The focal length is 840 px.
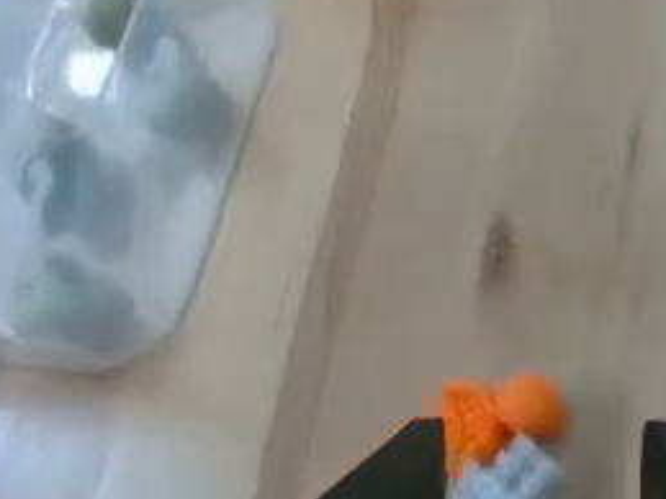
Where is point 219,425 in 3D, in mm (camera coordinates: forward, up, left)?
(200, -42, 26)

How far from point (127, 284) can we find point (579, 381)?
106 mm

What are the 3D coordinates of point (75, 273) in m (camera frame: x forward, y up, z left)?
(0.191, -0.006, 0.054)

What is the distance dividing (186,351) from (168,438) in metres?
0.022

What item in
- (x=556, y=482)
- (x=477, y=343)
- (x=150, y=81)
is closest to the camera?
(x=556, y=482)

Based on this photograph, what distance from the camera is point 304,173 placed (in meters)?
0.224

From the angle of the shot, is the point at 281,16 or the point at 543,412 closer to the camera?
the point at 543,412

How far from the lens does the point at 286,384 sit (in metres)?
0.196

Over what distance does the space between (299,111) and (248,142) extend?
0.055ft

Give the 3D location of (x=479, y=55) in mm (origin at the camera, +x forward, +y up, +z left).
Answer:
(214, 50, -38)

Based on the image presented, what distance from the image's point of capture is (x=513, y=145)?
0.647ft

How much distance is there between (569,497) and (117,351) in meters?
0.116

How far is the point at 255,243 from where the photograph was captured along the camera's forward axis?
220mm

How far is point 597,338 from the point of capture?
16.6 cm

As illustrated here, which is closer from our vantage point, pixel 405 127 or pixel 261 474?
pixel 261 474

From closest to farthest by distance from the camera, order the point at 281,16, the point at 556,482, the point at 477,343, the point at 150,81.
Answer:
the point at 556,482
the point at 477,343
the point at 150,81
the point at 281,16

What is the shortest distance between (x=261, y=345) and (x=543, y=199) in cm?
7.6

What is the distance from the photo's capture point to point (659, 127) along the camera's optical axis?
181 millimetres

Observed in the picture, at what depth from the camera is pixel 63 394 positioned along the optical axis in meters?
0.226

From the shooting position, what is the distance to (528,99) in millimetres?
201

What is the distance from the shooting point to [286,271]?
212mm

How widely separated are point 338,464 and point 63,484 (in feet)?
0.246

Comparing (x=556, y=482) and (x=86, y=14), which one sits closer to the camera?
(x=556, y=482)
